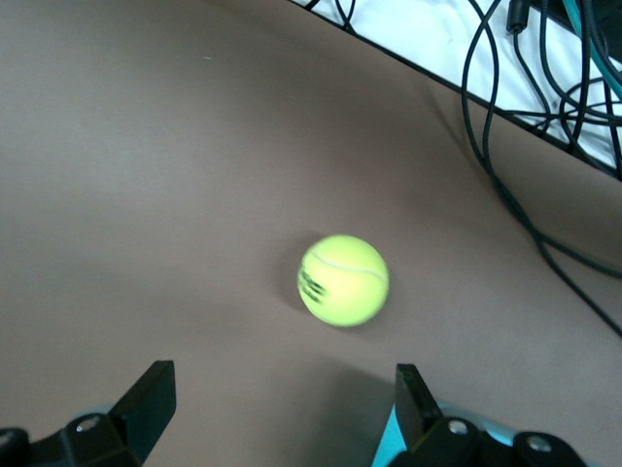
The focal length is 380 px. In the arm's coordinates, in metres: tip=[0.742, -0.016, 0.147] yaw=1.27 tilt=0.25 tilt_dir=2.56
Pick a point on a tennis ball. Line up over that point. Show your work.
Tennis ball: at (342, 272)
Going straight down, the gripper lands at: (286, 331)
Offset right in the image ≈ 0.037 m
Offset up in the image ≈ 0.045 m
Image right, in the arm's axes = (cos(yaw), sin(yaw)) = (cos(1.27), sin(1.27)) = (0.296, 0.955)
Image up, in the arm's axes = (-sin(yaw), cos(yaw)) = (-0.955, 0.296)
Move = offset right · image right + offset up · image up = 0.037 · (0.296, 0.955) + 0.045 · (-0.955, 0.296) = (-0.032, 0.049) m
Goal = tip + move = (0.742, -0.016) + (-0.032, 0.049) = (0.710, 0.033) m
Distance to move = √((-0.032)² + 0.049²) = 0.059 m
Lined up before moving (within 0.02 m)? 0.059 ≥ 0.02, so no
